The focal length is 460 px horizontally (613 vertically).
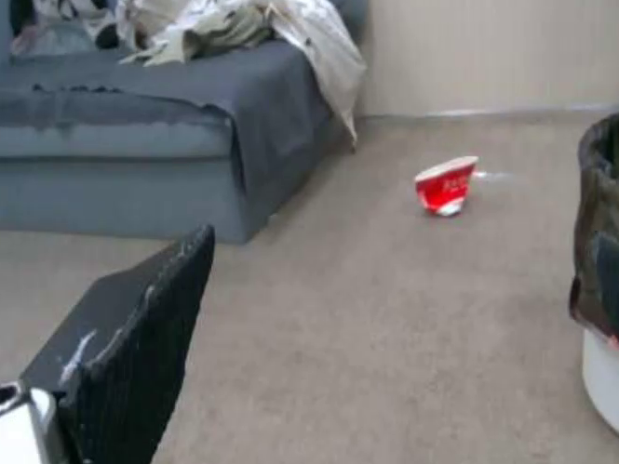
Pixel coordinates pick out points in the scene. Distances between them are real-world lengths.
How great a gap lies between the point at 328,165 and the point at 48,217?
2.490 feet

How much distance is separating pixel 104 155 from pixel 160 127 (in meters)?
0.189

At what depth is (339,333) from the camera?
2.462 ft

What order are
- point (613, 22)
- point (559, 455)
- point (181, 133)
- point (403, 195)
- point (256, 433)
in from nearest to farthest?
point (559, 455), point (256, 433), point (181, 133), point (403, 195), point (613, 22)

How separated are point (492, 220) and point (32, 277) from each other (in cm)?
105.4

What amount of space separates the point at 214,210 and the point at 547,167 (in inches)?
32.36

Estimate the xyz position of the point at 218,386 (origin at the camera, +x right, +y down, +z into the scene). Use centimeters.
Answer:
(-13.3, 17.2, 68.7)

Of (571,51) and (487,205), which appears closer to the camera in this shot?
(487,205)

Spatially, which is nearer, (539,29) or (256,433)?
(256,433)

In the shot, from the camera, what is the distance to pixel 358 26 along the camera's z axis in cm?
149.7

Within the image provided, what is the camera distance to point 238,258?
3.264 feet

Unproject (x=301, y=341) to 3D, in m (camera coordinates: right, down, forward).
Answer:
(-0.012, 0.134, 0.745)

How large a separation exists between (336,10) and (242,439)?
1.092 metres

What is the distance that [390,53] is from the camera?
1.547 meters

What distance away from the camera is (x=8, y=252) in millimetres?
1233

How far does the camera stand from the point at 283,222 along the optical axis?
1107mm

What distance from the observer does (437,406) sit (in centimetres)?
60.3

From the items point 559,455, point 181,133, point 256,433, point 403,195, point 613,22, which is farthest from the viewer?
point 613,22

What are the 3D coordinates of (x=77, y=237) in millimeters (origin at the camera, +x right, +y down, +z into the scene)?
(-597, 12, 1239)

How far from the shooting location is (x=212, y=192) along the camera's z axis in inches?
40.13

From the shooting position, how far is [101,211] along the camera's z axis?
3.891 feet

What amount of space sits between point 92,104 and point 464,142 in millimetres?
980

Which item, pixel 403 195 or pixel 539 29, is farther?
pixel 539 29
